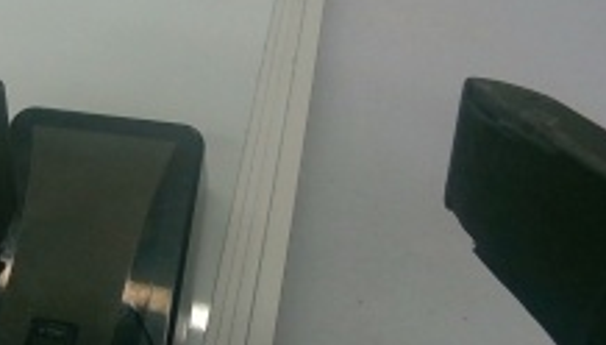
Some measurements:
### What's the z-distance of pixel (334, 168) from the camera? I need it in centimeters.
20.1 centimeters

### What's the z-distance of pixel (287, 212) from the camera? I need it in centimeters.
17.7 centimeters

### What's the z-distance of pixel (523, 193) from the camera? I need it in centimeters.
9.2 centimeters

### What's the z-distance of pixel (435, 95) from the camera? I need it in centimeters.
22.2 centimeters

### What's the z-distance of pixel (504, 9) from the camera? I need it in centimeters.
24.7 centimeters

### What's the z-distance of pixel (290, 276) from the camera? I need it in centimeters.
18.2 centimeters

